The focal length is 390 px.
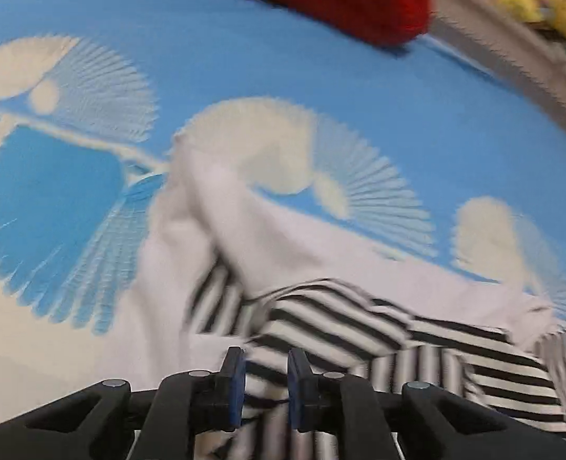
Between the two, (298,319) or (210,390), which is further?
(298,319)

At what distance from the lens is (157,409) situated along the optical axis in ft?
0.252

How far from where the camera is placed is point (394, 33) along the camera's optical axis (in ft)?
2.071

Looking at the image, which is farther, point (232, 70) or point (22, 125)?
point (232, 70)

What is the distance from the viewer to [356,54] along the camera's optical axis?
605 millimetres

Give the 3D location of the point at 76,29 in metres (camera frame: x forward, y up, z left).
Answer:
(0.412, 0.270, 0.265)

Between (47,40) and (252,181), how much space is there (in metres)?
0.333

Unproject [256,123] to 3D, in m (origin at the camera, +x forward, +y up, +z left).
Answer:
(0.407, 0.114, 0.028)

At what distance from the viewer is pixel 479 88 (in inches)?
29.71

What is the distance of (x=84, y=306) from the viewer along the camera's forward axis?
240 millimetres

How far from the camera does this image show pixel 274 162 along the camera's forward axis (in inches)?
15.11

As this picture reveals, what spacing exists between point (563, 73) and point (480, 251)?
1.138 meters

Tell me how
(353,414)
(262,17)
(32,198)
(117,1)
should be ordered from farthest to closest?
(262,17) > (117,1) > (32,198) > (353,414)

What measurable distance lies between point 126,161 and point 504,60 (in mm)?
1210

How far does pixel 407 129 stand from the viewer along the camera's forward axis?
0.517 m

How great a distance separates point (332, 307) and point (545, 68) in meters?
1.346

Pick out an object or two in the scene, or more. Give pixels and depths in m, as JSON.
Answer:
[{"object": "blue-and-white patterned bedspread", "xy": [290, 48], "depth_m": 0.536}]

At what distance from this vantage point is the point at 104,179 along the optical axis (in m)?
0.303
